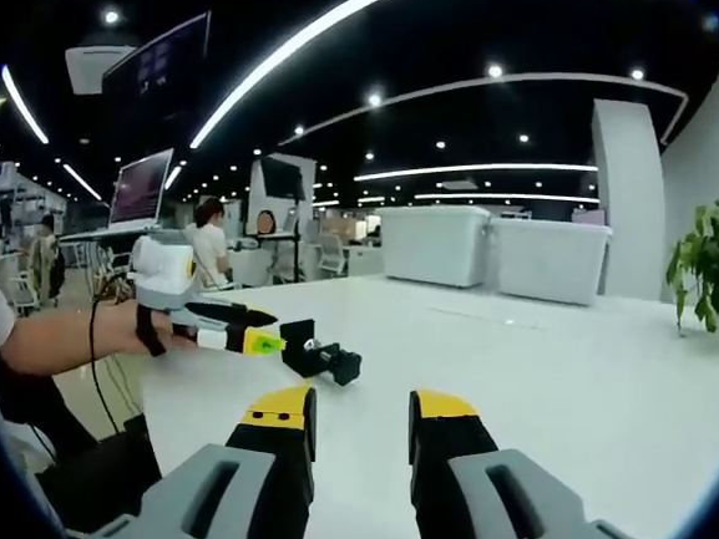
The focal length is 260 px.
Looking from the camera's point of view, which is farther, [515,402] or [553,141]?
[553,141]

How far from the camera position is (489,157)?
4449mm

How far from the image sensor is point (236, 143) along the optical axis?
4335 mm

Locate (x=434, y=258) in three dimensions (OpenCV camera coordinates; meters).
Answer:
(0.263, -0.039, 0.899)

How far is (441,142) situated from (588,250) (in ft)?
14.766

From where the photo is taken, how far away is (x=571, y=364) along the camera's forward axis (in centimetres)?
26.8

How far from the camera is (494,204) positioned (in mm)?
5039

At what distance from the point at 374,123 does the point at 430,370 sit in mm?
4506

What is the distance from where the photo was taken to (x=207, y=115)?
9.844 feet

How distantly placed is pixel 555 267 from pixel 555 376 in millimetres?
510

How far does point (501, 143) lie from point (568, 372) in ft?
16.250

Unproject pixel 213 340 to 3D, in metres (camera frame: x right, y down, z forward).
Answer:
(-0.150, 0.074, 0.235)

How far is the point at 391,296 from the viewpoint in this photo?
70.7 cm

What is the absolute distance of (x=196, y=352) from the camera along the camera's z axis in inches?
11.65

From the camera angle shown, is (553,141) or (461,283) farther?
(553,141)

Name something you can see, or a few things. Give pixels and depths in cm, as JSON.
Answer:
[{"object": "fixture", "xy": [313, 355], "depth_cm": 28.0}]

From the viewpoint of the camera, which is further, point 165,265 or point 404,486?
point 165,265

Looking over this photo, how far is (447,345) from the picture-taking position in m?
0.379
